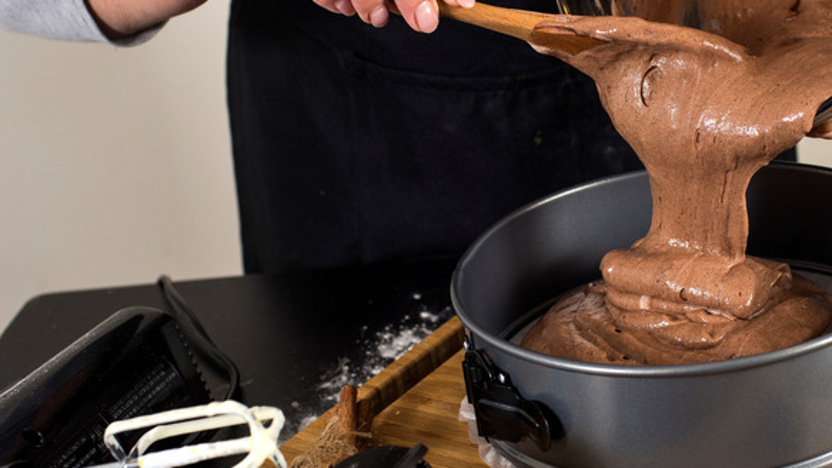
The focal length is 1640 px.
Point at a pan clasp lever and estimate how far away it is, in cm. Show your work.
Pixel: (503, 404)
Endpoints: (463, 358), (547, 450)
Size in the image = √((547 - 463)² + (450 - 358)²) = 125 px
Actual size ≈ 5.7 cm
Distance = focal length × actual size / size in the image = 1640 × 5.7 / 125 = 74.8 cm
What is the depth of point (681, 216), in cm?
82.7
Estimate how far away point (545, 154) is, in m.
1.050
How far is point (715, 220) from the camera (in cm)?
81.7
